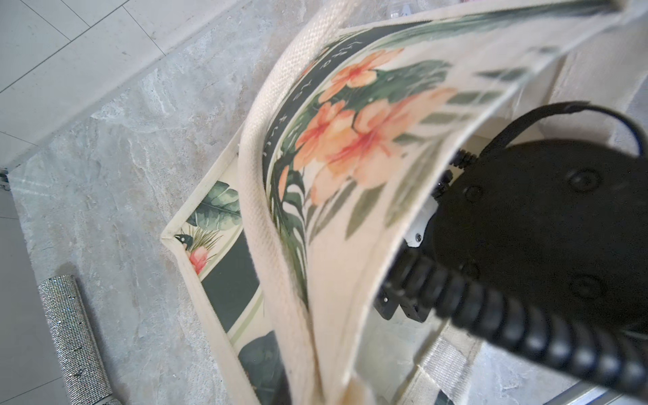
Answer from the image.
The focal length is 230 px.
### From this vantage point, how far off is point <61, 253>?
Approximately 0.365 metres

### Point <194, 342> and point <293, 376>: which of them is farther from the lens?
Point <194, 342>

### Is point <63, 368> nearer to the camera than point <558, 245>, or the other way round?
Point <558, 245>

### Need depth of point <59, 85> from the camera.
Approximately 0.418 metres

